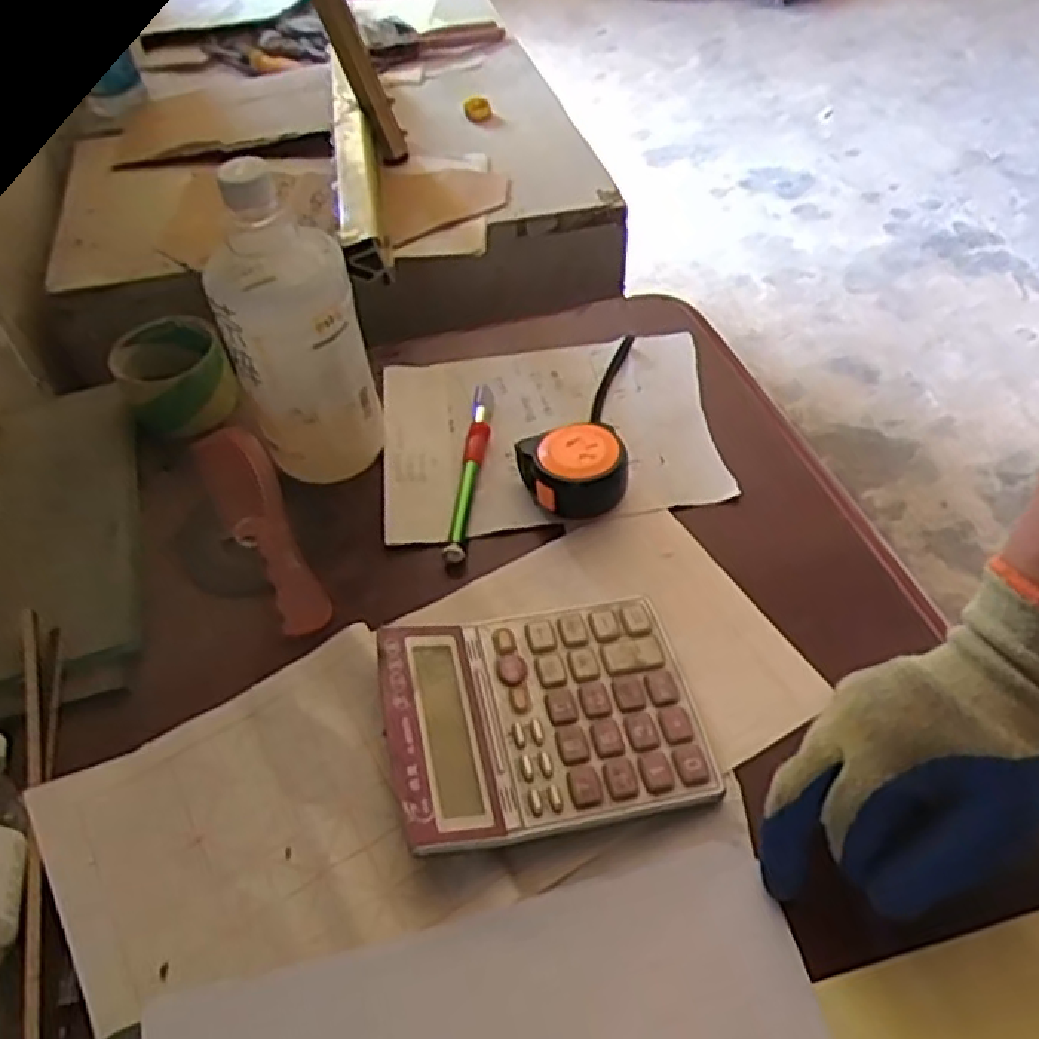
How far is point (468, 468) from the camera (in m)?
0.612
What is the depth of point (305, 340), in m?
0.528
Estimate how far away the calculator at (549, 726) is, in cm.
48.2
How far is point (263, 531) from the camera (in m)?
0.594
